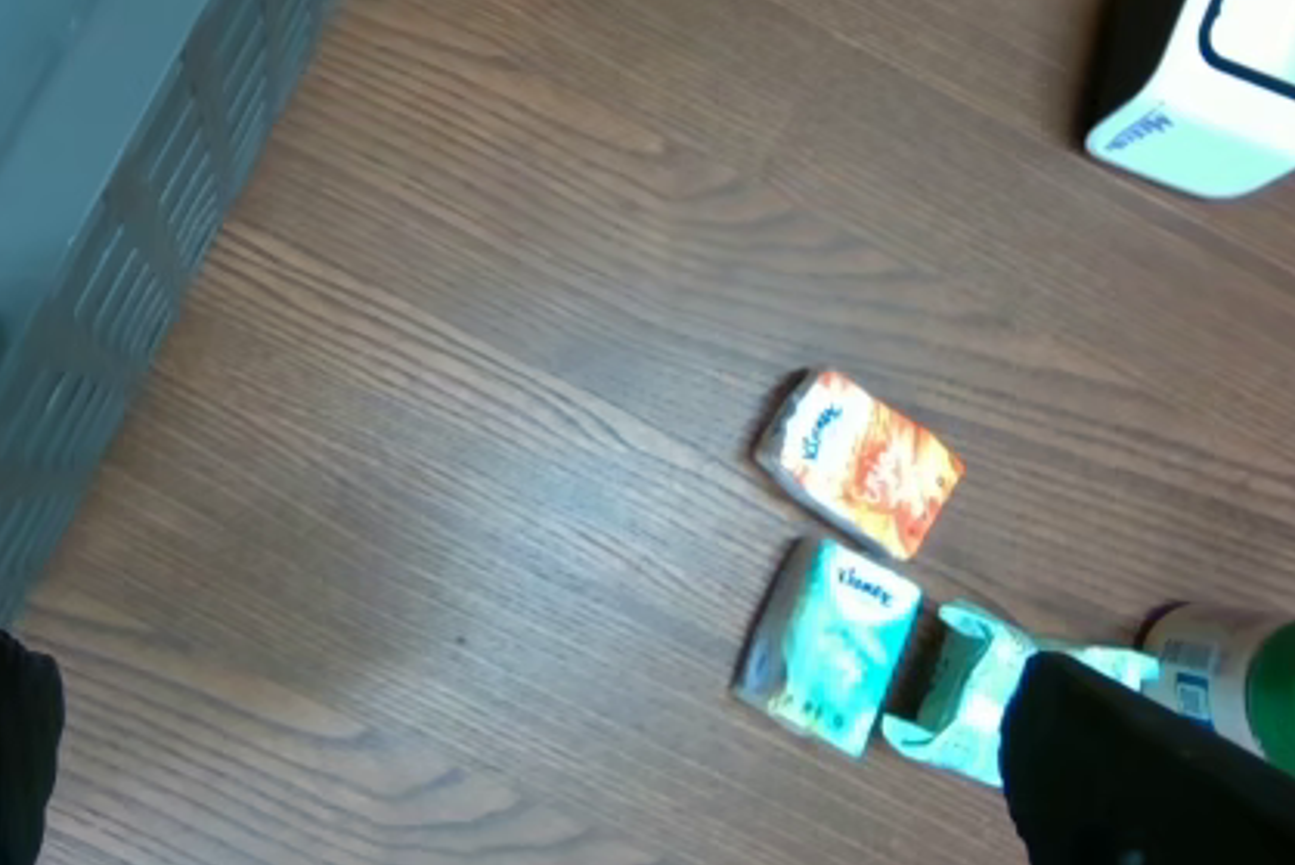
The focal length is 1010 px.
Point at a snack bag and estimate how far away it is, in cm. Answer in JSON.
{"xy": [862, 463], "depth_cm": 42.2}
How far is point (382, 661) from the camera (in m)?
0.408
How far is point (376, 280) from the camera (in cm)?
43.1
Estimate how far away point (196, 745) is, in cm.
39.2
